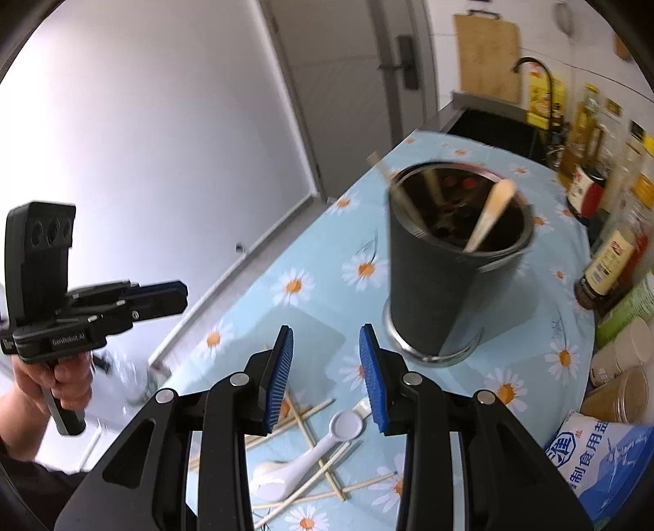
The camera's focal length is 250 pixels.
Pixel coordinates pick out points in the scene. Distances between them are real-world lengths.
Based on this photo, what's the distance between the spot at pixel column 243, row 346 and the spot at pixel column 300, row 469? Best guess: 16.5 cm.
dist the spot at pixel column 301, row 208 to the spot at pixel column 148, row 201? Roughly 114.2 cm in a straight line.
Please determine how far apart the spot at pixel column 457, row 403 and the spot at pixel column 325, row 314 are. About 23.3 cm, straight-line.
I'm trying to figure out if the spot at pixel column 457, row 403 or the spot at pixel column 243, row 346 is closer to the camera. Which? Looks like the spot at pixel column 457, row 403.
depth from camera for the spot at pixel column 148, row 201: The depth is 100.7 cm.
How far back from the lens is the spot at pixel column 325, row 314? I'd estimate 29.8 cm.
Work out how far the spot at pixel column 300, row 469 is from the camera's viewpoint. Depth: 17.3 cm.
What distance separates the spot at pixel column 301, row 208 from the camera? Depth: 189.4 cm.
